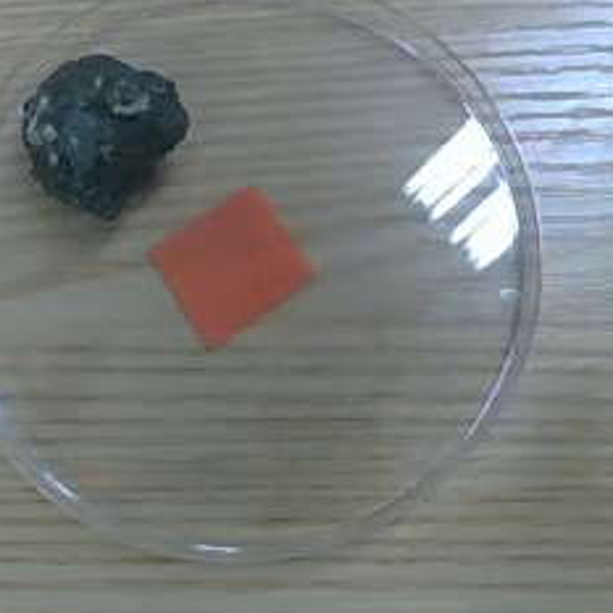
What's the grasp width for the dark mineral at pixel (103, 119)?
2.2 centimeters.
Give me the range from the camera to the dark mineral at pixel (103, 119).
15.3 centimeters.
